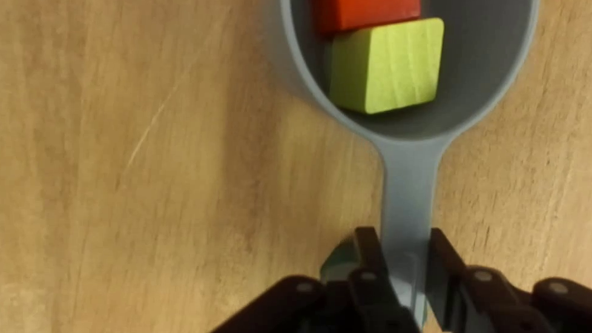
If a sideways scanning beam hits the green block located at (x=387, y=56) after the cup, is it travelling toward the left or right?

Left.

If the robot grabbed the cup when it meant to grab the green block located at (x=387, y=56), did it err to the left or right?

Right.

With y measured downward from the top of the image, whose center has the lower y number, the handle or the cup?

The cup.

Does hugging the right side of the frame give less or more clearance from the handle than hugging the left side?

Less.

